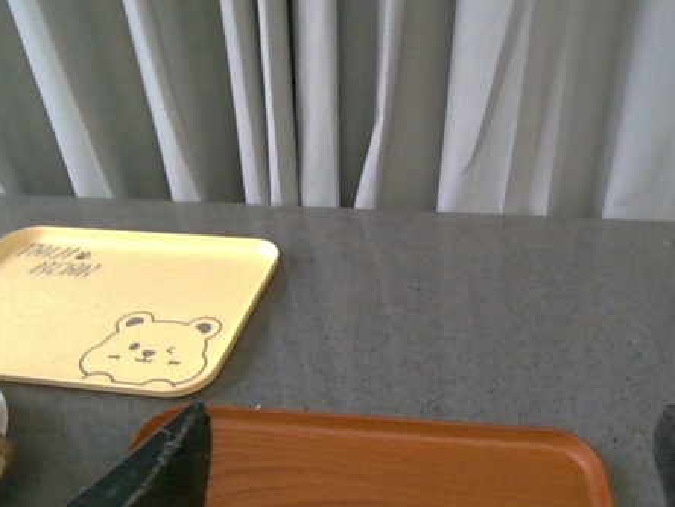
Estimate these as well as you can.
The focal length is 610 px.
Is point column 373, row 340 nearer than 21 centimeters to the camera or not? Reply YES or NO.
NO
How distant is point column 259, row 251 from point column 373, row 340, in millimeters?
Roughly 181 millimeters in a straight line.
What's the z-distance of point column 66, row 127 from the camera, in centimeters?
It's 73.2 centimeters away.
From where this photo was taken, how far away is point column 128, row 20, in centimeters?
Close to 65.1 centimeters.
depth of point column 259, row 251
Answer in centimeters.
Approximately 62.1 centimeters.
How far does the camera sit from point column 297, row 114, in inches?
It's about 26.7 inches away.
